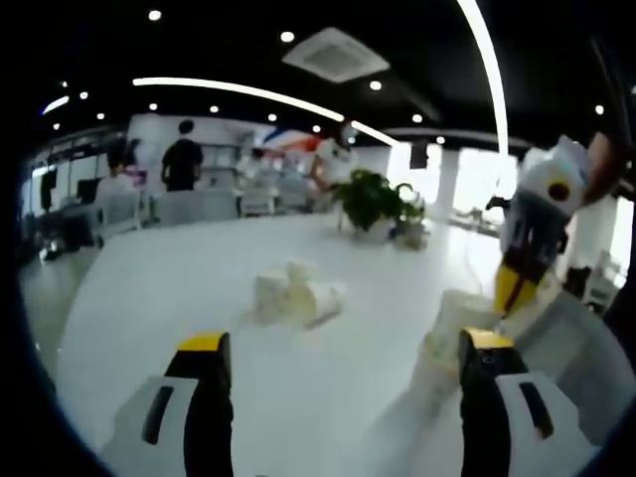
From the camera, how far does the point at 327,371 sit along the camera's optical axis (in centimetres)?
23.8

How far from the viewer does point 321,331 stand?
12.46 inches

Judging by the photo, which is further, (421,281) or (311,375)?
(421,281)

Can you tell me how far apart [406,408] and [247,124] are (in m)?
5.61

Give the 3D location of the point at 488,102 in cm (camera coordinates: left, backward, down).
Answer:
(-248.5, -230.1, -238.8)

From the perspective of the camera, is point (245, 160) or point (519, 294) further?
point (245, 160)

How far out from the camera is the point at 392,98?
3.23 meters

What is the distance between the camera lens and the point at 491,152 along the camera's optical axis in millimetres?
3701

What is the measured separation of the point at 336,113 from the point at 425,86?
195.1cm

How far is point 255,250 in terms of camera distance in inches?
24.61

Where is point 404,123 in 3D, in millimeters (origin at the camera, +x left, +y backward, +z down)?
(-1521, -4282, -2869)

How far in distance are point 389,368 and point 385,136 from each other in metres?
5.83

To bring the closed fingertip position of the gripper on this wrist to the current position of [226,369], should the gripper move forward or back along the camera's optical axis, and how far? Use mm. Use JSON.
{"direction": "back", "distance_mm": 48}

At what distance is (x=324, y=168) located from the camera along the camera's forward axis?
5.303 ft

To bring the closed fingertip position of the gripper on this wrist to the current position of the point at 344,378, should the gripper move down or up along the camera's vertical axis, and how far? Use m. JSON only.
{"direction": "down", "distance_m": 0.118}

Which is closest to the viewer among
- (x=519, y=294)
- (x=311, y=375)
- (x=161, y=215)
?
(x=519, y=294)

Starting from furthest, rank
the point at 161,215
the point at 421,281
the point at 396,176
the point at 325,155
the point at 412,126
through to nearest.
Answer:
the point at 396,176 → the point at 412,126 → the point at 325,155 → the point at 161,215 → the point at 421,281

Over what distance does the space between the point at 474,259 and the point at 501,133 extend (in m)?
3.51

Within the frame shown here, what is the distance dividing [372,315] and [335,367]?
14.7 cm

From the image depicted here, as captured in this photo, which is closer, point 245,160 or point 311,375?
point 311,375

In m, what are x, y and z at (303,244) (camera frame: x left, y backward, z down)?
(0.132, -0.744, 0.001)

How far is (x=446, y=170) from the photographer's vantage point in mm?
4527

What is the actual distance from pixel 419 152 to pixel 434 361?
236.2 cm

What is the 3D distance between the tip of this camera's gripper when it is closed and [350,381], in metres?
0.16

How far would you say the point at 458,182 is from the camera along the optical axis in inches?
172.30

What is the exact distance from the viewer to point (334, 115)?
12.478ft

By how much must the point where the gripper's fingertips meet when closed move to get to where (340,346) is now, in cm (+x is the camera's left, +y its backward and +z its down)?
(-0.2, -16.3, 9.9)
